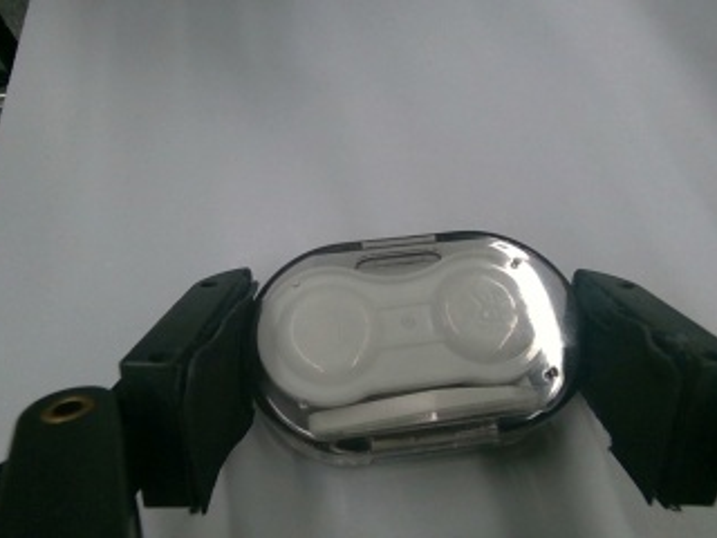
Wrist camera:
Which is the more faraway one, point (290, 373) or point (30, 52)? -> point (30, 52)
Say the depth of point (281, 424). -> approx. 7.6 cm
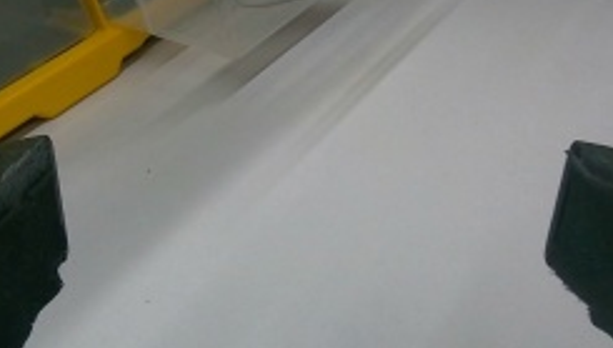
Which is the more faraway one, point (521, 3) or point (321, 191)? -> point (521, 3)
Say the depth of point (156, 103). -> approx. 29.6 cm
